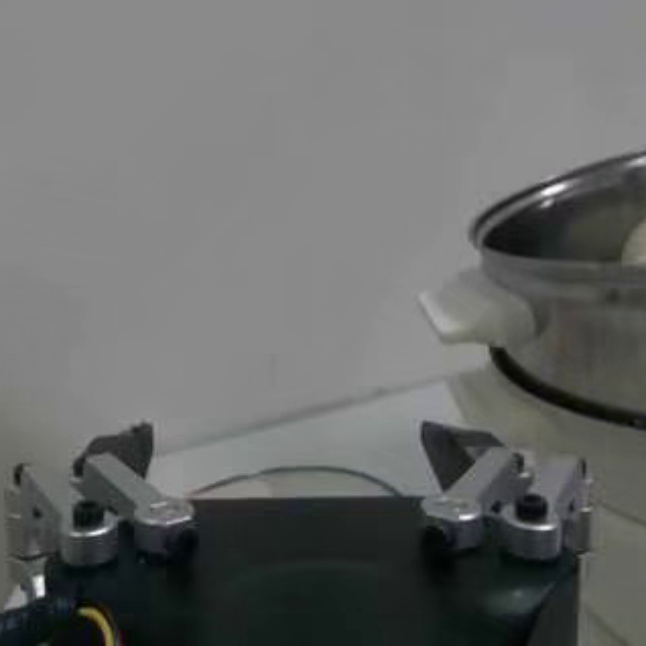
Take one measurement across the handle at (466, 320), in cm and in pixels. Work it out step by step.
Real size ≈ 4.2 cm
Edge pixels: (438, 335), (515, 295)
Apparent size = √((515 - 438)² + (335 - 295)²) = 87 px
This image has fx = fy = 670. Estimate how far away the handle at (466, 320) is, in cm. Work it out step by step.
Depth = focal length · real size / apparent size = 670 · 4.2 / 87 = 32.3 cm
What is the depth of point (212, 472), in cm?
67.4
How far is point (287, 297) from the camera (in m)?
0.717
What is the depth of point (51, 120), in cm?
67.9
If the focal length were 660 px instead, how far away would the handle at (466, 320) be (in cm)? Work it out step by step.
Depth = focal length · real size / apparent size = 660 · 4.2 / 87 = 31.9 cm
